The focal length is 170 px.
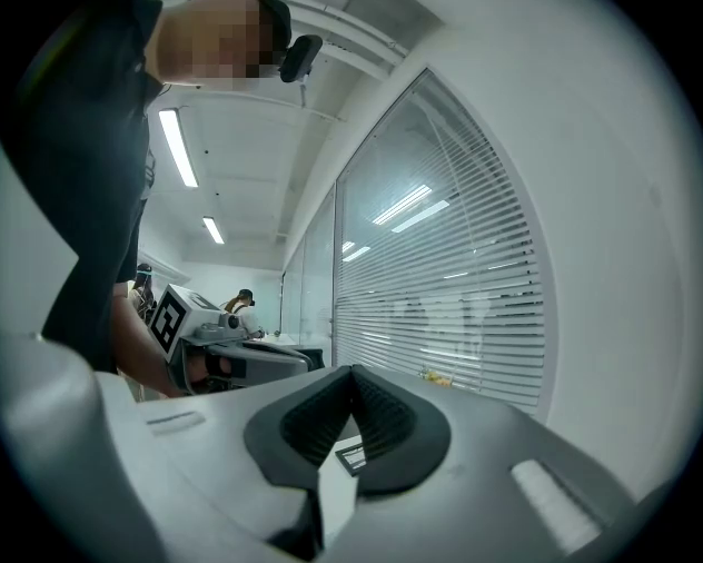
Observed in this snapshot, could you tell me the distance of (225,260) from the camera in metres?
4.14

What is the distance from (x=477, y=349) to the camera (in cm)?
35.5

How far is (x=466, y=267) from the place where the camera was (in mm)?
412

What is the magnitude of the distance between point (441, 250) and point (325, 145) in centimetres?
239.7

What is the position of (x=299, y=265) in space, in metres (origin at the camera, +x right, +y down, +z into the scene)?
(-0.782, -0.244, 2.486)

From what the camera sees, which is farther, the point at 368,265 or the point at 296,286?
the point at 296,286

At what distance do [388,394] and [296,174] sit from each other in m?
3.29

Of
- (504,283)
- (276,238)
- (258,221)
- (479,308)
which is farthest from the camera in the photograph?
(276,238)

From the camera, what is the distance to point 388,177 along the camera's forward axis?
750mm

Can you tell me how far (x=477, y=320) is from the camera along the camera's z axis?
36.9 centimetres

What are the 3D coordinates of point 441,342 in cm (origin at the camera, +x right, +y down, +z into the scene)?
(26.8, 18.2, 45.5)

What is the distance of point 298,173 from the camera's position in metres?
2.55

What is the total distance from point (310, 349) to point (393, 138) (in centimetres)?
121.7

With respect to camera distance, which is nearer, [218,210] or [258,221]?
[218,210]

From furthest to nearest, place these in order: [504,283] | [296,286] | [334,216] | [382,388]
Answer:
[296,286]
[334,216]
[504,283]
[382,388]

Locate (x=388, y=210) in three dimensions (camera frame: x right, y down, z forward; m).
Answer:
(0.172, -0.327, 0.736)

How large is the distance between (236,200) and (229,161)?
39.11 inches

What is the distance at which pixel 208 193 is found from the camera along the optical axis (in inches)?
98.57

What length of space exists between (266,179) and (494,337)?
3485 millimetres

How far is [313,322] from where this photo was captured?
156.0 cm

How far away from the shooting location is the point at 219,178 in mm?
2278

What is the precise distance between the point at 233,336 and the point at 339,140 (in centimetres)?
197.4
